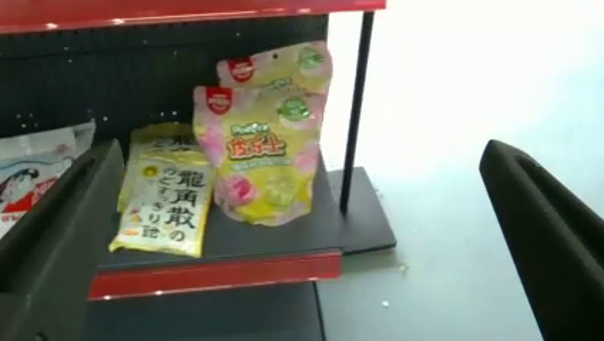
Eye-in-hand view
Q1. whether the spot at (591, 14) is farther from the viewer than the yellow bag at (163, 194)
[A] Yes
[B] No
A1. A

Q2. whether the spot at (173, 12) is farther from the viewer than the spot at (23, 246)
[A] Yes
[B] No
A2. A

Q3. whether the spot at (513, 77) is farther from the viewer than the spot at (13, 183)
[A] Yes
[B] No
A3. A

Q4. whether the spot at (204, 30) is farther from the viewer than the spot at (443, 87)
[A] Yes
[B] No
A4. B

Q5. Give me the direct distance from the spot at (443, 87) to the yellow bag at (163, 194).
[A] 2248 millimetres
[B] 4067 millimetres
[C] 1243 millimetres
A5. C

